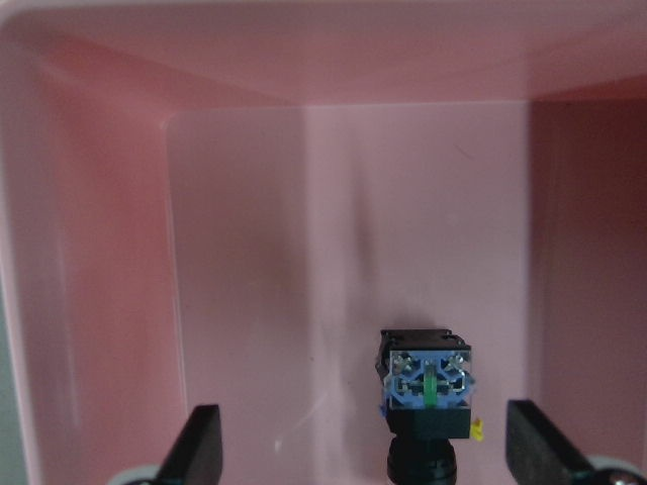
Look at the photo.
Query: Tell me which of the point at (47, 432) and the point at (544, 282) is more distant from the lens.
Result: The point at (544, 282).
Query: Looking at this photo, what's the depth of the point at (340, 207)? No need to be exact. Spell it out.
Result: Two hundred four millimetres.
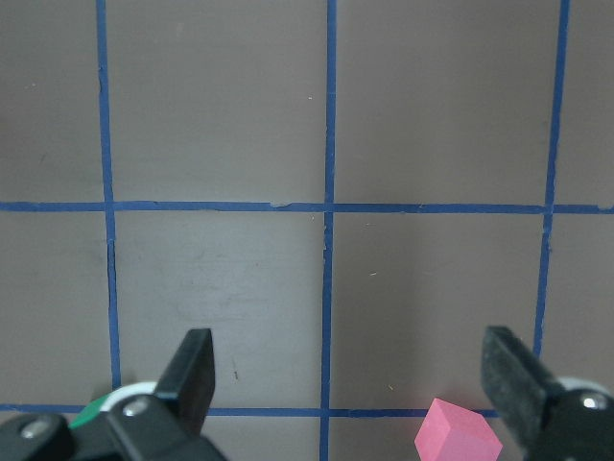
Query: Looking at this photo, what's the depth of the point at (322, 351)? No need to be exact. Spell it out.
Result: Five hundred twelve millimetres.
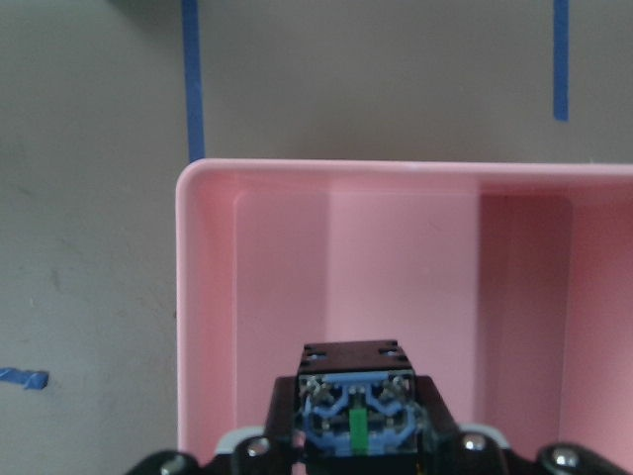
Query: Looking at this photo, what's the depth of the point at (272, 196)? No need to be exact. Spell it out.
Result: Two hundred eighty-eight millimetres.
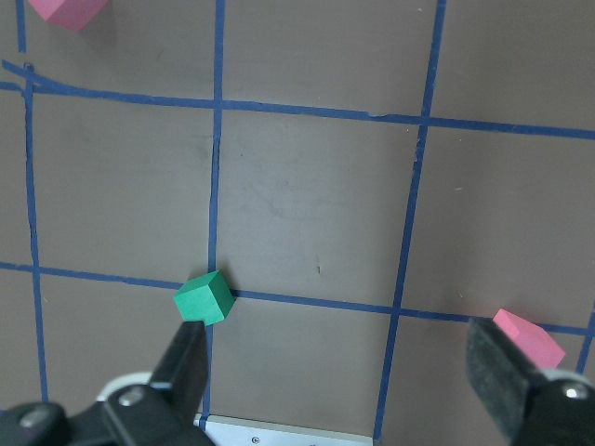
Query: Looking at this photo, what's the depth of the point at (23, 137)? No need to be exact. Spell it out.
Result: Five hundred forty-one millimetres.
